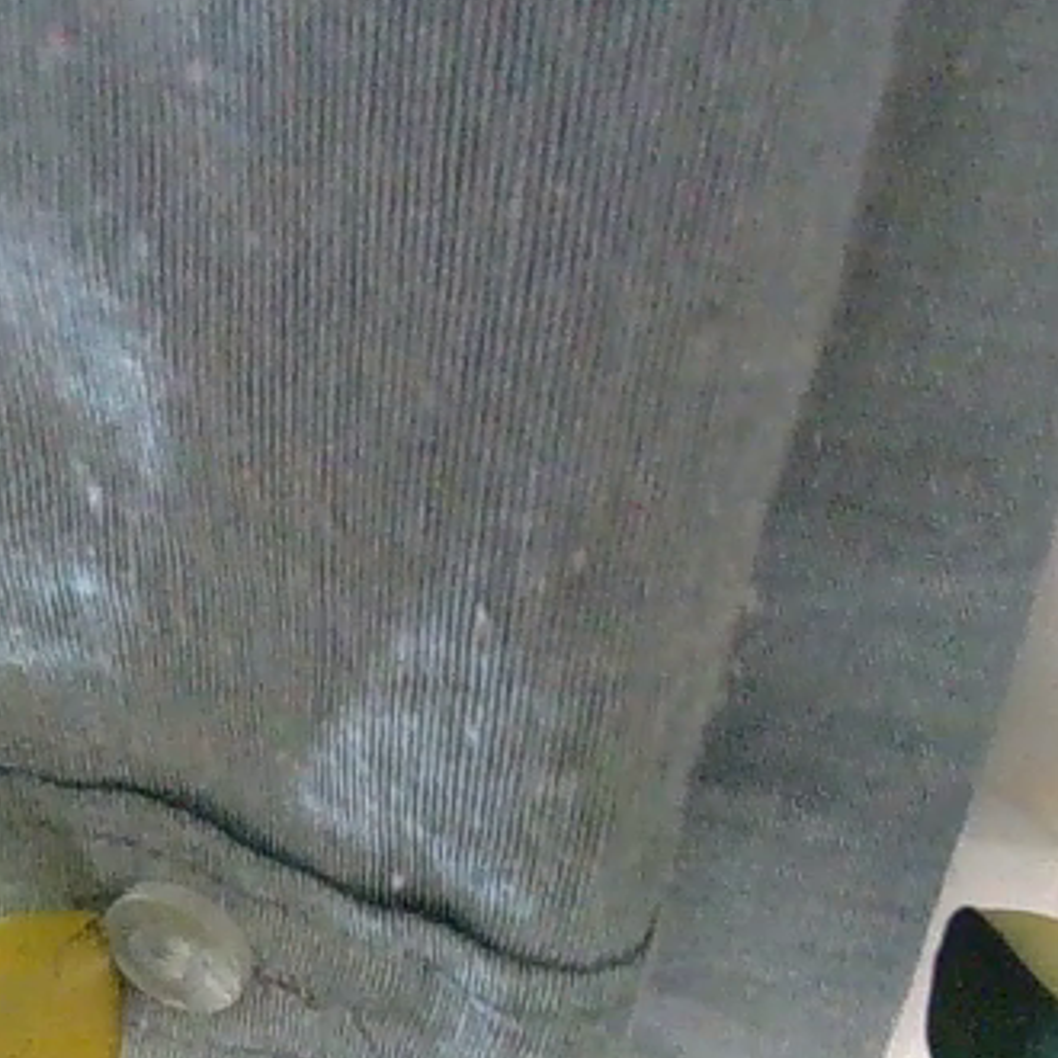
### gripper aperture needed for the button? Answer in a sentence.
A grasp on the button requires a jaw opening of about 1.2 cm.

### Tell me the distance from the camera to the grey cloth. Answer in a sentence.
The distance from the camera to the grey cloth is 7.0 cm.

